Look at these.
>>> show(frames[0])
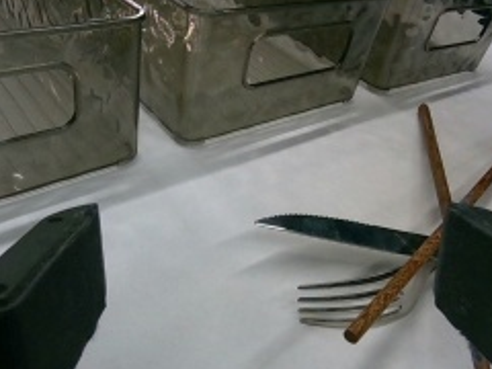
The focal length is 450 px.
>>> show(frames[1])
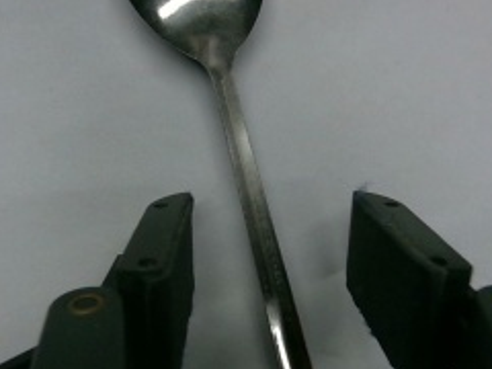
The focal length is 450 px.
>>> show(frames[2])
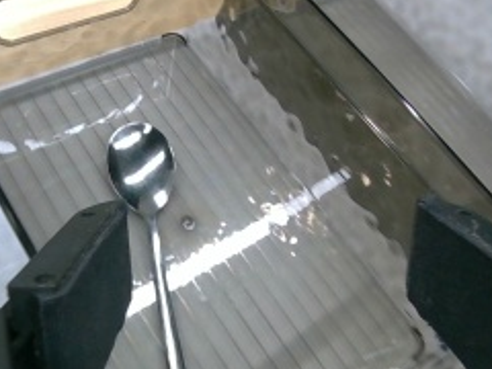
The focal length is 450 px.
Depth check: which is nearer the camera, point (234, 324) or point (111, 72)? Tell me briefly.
Point (234, 324) sits closer.

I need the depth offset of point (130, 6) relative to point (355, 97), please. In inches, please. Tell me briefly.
The gap is 1.9 inches.

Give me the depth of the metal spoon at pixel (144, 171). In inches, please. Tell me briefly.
The camera is 9.5 inches from the metal spoon at pixel (144, 171).

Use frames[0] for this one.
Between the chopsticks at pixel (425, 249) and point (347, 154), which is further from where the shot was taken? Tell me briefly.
Point (347, 154) is more distant.

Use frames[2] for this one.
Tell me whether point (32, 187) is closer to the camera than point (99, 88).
yep

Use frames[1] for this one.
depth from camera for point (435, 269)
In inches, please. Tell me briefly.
Its depth is about 2.6 inches.

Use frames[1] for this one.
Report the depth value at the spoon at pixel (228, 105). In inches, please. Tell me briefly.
4.4 inches or so.

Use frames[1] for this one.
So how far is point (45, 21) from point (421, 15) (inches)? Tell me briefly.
About 3.9 inches apart.

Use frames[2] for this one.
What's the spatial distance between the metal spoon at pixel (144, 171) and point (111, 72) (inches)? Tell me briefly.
Close to 3.2 inches.

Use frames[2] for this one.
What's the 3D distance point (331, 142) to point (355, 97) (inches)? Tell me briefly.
That's roughly 1.3 inches.

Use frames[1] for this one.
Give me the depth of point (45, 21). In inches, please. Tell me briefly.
Its depth is about 4.4 inches.

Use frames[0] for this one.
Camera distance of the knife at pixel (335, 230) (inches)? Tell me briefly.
About 7.6 inches.

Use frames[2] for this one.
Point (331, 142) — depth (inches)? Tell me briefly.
9.7 inches, roughly.

